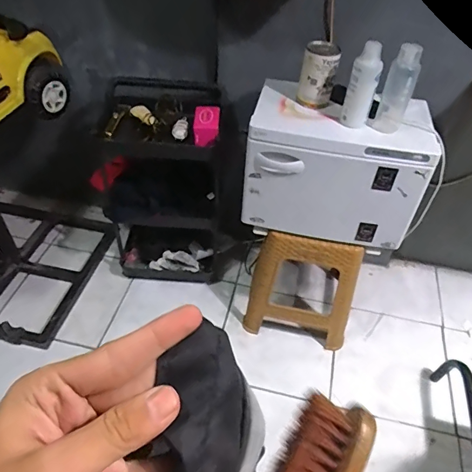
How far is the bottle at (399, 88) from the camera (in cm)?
98.1
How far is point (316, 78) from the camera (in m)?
1.015
